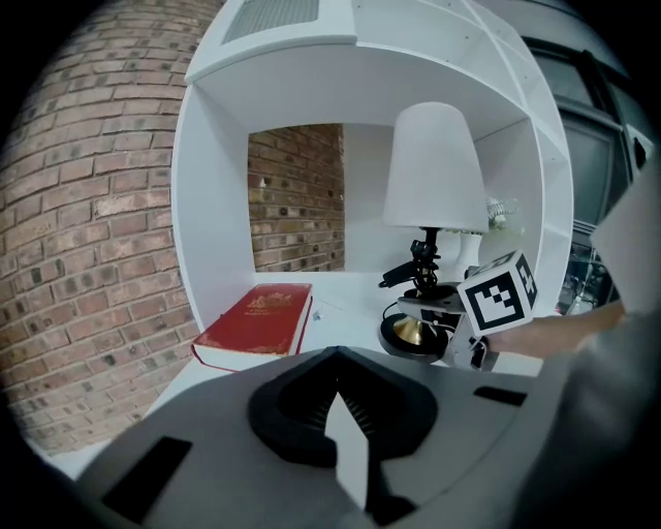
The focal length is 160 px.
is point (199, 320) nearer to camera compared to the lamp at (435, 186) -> No
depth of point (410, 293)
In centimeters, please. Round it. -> 25 cm
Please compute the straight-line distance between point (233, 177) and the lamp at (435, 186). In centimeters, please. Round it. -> 42 cm
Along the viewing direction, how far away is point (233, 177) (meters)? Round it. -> 0.31 m
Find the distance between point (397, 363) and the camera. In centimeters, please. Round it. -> 7 cm
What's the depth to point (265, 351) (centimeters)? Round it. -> 19 cm
